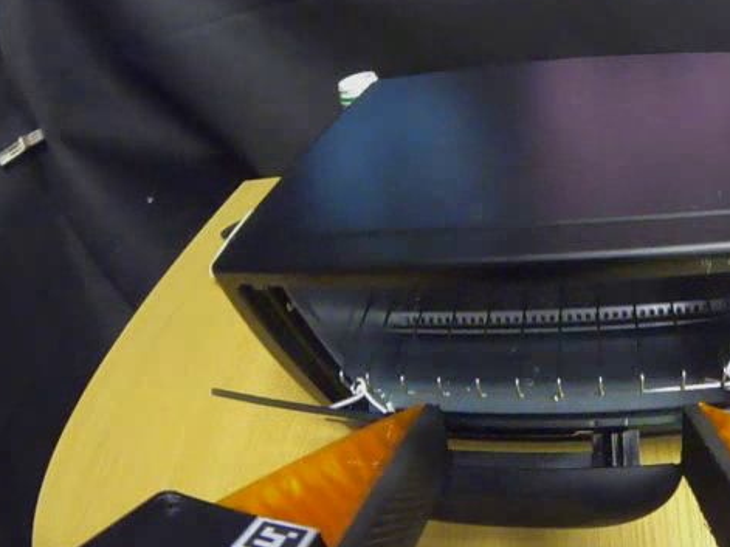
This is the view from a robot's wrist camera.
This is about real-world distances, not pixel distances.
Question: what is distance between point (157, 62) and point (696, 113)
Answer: Approximately 0.778 m.

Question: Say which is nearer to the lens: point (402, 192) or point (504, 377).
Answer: Should be point (402, 192).

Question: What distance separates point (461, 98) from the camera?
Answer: Approximately 0.286 m.

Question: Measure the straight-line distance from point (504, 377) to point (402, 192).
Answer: Best guess: 0.153 m.

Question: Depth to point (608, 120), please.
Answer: Looks like 0.219 m.

